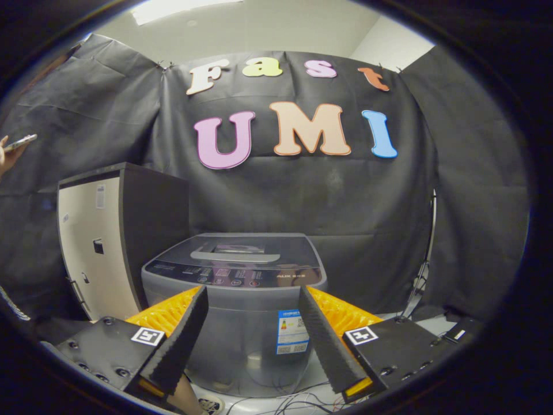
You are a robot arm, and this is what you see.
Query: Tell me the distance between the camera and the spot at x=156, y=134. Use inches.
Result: It's about 30.0 in away.
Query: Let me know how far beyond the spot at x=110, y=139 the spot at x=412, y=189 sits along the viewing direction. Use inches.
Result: Around 8.6 in deeper.
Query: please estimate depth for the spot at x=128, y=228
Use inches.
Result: 10.6 in.
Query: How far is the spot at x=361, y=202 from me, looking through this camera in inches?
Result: 29.5 in, roughly.
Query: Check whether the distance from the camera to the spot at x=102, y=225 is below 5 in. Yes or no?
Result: no
